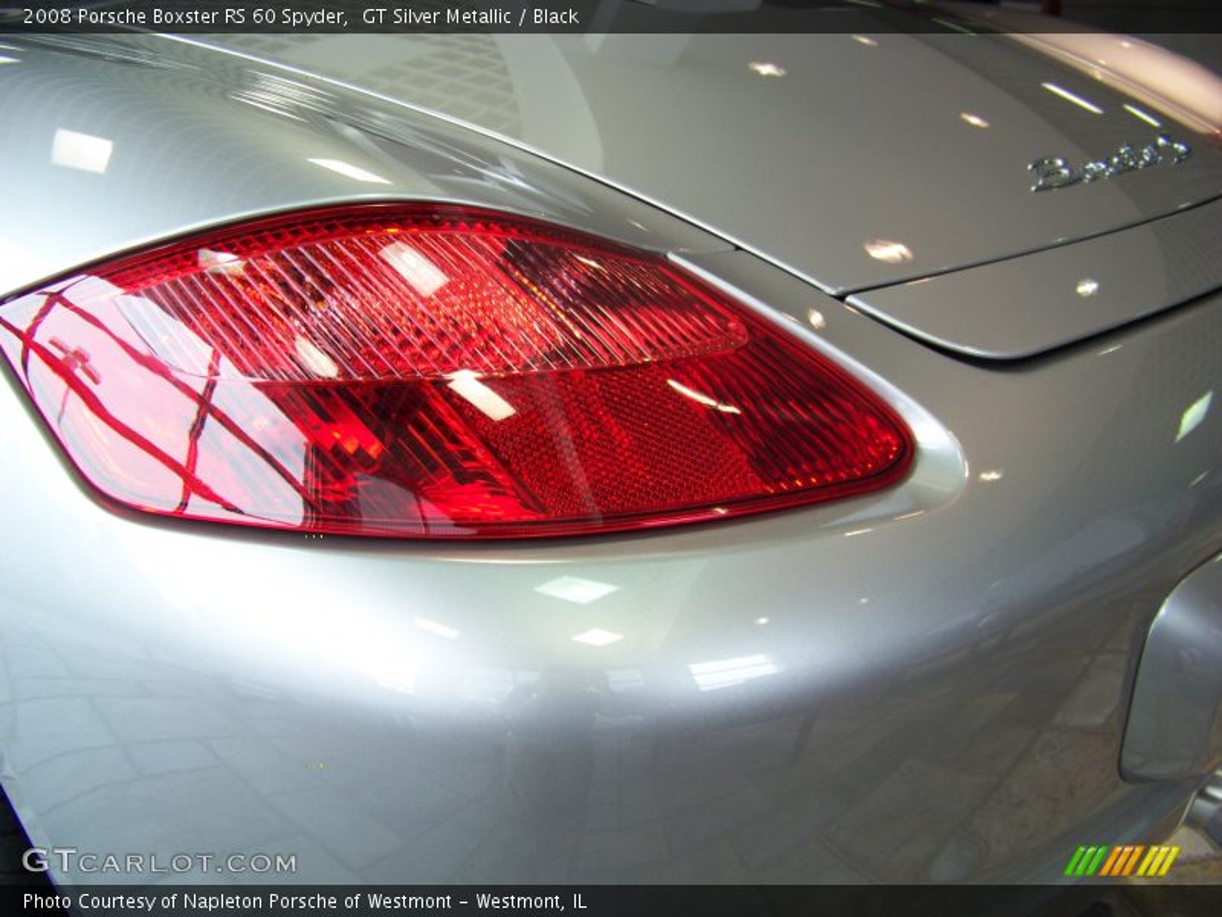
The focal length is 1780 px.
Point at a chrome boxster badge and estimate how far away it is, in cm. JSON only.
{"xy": [1109, 164], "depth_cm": 169.4}
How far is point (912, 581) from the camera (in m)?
1.298
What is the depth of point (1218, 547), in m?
1.436
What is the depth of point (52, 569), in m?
1.321
